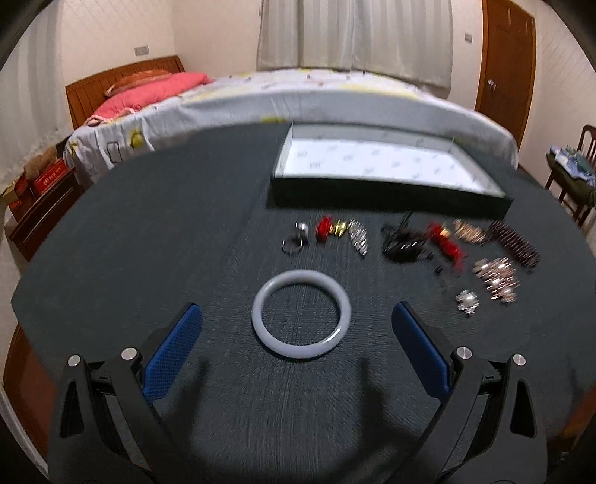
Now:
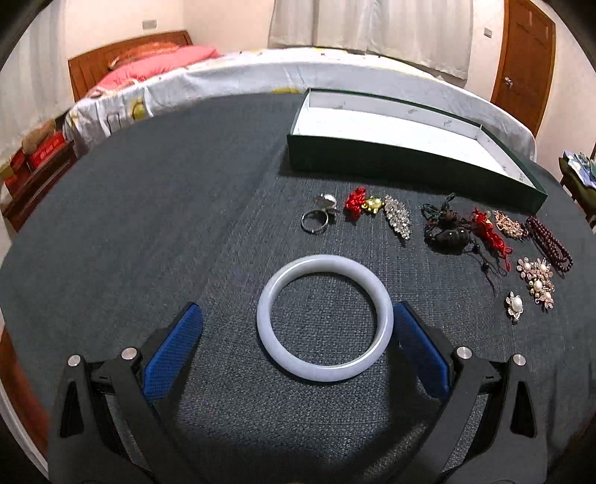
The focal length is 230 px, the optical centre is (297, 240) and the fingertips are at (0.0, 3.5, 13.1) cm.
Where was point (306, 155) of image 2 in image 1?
[286, 190]
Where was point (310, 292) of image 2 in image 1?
[288, 297]
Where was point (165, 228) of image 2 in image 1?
[177, 254]
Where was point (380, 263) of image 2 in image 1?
[342, 273]
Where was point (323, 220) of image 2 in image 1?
[299, 243]
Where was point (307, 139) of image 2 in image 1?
[286, 180]
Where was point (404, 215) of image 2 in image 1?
[363, 235]
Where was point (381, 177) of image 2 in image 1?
[349, 204]
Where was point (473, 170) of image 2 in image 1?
[434, 190]
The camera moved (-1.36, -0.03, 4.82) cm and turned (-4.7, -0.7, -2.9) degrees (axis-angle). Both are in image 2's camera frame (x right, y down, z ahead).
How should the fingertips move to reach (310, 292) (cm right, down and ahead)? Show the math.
Same point in image 1: (288, 297)
Lens distortion: small
Without the rotation = (288, 297) rotated by (4.7, 0.7, 2.9) degrees = (289, 277)
Parallax in x = 289 - 310 = -21 px
Pixels from centre = 289 - 297 = -8 px
Depth = (focal length * move right - pixels from centre * move ahead) / parallax = (230 * (-1.36) - (-8) * 4.82) / (-21) = (-312.8 - (-38.56)) / (-21) = -274.24 / (-21) = 13.1 cm
Right of the camera = (x - centre x) * depth / focal length = (310 - 297) * 13.1 / 230 = 0.7 cm
Down from the camera = (y - centre y) * depth / focal length = (292 - 240) * 13.1 / 230 = 3.0 cm
Offset = (right, down, depth) - fingertips = (0.7, 3.0, 13.1) - (0.0, 3.5, 13.1) = (0.7, -0.5, 0.0) cm
Between the fingers? yes
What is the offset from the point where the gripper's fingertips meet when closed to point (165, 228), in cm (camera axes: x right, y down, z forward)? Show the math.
Same point in image 1: (177, 254)
Lens distortion: noticeable, but triangulation still works here
Without the rotation = (177, 254) rotated by (4.7, 0.7, 2.9) degrees = (181, 229)
Parallax in x = 181 - 165 = 16 px
Pixels from centre = 181 - 297 = -116 px
Depth = (focal length * move right - pixels from centre * move ahead) / parallax = (230 * (-1.36) - (-116) * 4.82) / 16 = (-312.8 - (-559.12)) / 16 = 246.32 / 16 = 15.4 cm
Right of the camera ≈ -10.0 cm
Down from the camera ≈ -0.9 cm
Offset = (right, down, depth) - fingertips = (-10.0, -0.9, 15.4) - (0.0, 3.5, 13.1) = (-10.0, -4.4, 2.3) cm
Between the fingers? no
